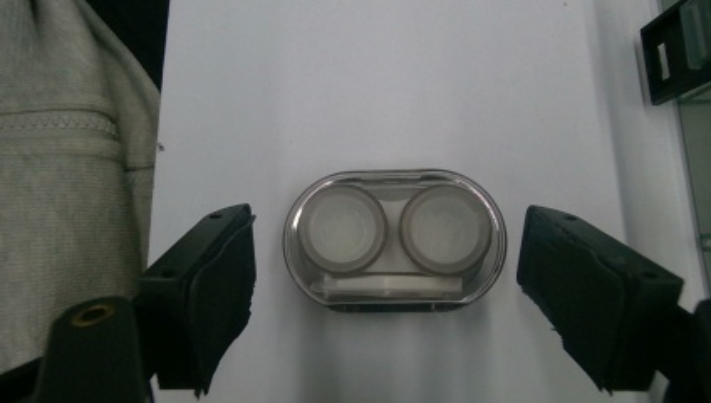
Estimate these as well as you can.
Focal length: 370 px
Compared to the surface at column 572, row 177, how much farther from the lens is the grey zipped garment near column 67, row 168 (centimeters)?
2.9 cm.

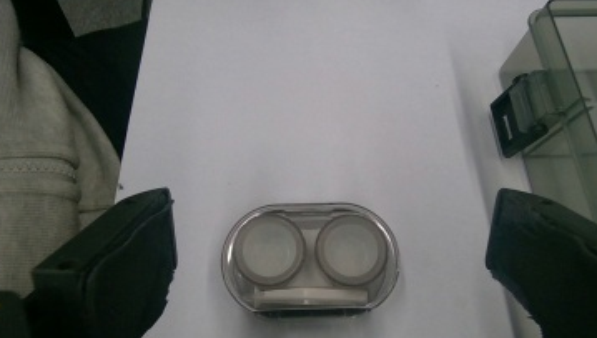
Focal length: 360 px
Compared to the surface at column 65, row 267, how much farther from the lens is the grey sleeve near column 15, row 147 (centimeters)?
12.2 cm.

